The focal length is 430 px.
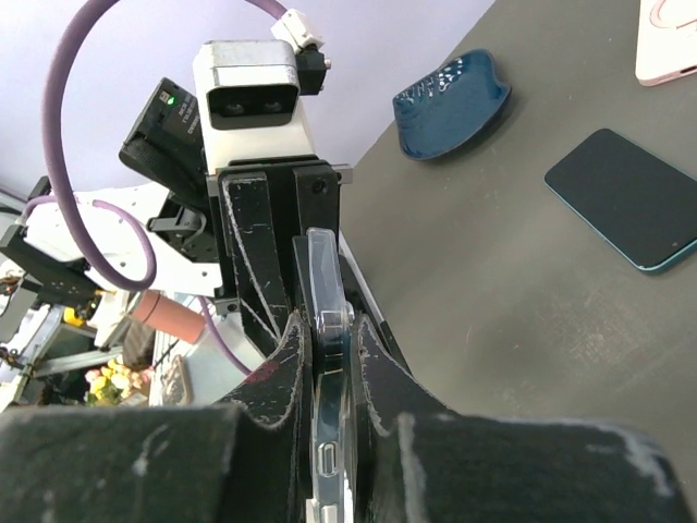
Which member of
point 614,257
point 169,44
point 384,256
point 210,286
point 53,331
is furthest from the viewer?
point 53,331

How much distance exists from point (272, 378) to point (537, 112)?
472 mm

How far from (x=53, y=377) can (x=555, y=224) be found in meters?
3.13

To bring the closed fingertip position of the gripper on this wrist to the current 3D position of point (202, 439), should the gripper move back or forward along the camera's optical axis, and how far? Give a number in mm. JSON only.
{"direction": "back", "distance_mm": 117}

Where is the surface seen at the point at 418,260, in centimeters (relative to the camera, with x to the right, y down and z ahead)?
(8.2, -0.5, 50.0)

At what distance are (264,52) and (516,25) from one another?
0.50 metres

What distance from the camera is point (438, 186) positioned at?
53.0cm

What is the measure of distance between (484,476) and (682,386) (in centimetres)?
32.0

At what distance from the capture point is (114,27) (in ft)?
1.82

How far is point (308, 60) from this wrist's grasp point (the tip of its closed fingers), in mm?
126

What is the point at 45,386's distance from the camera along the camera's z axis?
2613mm

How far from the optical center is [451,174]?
521mm

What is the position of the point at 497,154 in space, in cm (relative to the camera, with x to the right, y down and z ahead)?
(16.8, -12.5, 47.9)

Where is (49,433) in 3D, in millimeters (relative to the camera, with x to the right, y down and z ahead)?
(-23, 13, 32)

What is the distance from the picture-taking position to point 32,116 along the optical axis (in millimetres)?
589

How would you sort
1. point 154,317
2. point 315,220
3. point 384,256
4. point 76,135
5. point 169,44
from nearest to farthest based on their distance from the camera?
point 315,220
point 384,256
point 169,44
point 76,135
point 154,317

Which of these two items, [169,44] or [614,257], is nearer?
[614,257]

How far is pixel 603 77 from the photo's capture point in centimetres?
41.6

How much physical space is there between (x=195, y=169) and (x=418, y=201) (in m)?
0.32

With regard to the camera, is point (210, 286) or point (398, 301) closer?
point (210, 286)

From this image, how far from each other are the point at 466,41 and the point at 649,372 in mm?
526

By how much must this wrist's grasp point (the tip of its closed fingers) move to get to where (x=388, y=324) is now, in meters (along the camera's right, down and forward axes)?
(0.050, 0.048, 0.343)

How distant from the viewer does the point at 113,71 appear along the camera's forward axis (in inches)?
23.17

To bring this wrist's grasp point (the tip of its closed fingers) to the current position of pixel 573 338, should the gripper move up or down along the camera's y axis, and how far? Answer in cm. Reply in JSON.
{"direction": "down", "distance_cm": 3.7}

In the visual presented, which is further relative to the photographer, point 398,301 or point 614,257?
point 398,301

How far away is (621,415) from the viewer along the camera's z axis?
0.29 meters

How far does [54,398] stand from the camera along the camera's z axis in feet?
8.81
